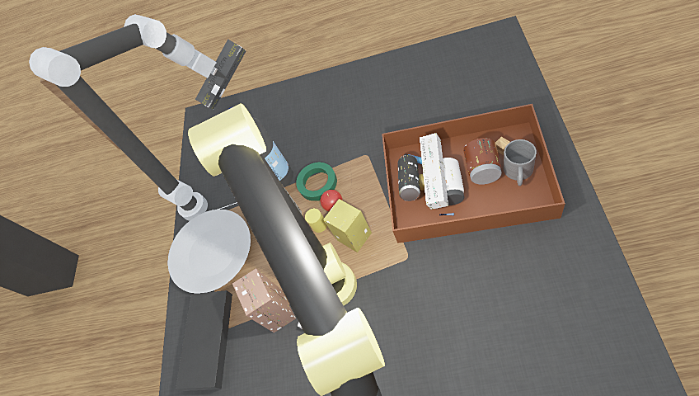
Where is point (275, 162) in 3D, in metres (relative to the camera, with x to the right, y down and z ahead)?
(-0.204, -0.097, 1.300)

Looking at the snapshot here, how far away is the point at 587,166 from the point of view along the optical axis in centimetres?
198.4

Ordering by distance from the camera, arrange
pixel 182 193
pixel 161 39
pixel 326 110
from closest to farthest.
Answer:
pixel 161 39, pixel 182 193, pixel 326 110

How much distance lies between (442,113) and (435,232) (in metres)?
0.40

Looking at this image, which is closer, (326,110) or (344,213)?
(344,213)

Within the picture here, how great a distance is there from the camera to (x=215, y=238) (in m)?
1.36

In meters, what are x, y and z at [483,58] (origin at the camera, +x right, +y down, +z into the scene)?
(0.410, -0.427, 1.437)

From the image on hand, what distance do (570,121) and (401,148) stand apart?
115.0 cm

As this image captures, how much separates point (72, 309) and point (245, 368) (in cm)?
159.0

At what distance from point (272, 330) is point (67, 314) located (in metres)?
1.65

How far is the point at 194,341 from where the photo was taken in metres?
1.19

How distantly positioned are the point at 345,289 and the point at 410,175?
12.92 inches

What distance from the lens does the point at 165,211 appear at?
8.034 ft

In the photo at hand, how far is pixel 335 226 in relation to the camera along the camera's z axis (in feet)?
3.72

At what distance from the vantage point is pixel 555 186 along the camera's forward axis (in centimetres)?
111.9

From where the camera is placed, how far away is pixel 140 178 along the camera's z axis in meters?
2.61

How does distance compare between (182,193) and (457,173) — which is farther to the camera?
(182,193)

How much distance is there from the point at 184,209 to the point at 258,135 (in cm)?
70.5

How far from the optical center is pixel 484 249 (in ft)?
3.76

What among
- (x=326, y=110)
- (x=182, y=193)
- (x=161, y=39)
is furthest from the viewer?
(x=326, y=110)

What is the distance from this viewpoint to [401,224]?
123.2 centimetres

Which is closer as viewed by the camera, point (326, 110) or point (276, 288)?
point (276, 288)

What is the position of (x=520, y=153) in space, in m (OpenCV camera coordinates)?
(0.445, -0.117, 1.224)
